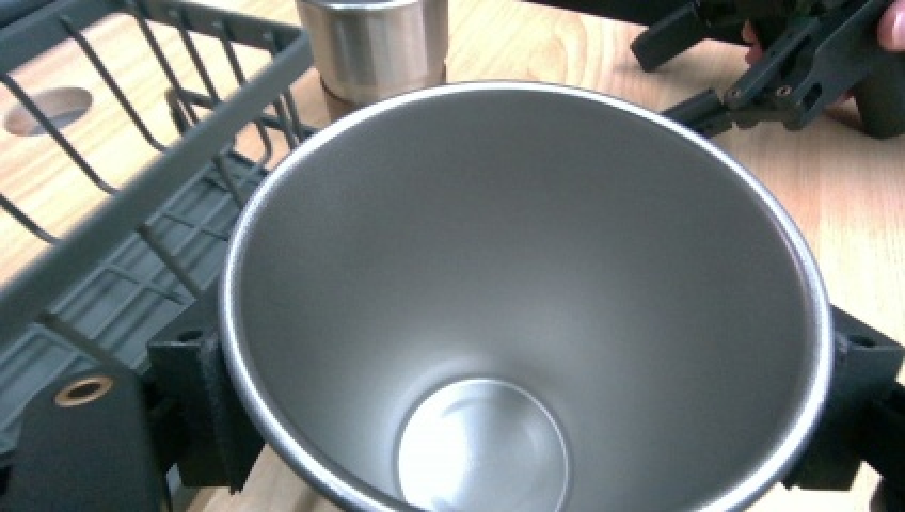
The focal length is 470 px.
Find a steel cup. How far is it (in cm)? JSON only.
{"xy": [513, 278], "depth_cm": 11.8}
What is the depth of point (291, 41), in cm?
14.3
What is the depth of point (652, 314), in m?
0.096
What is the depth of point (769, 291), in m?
0.073
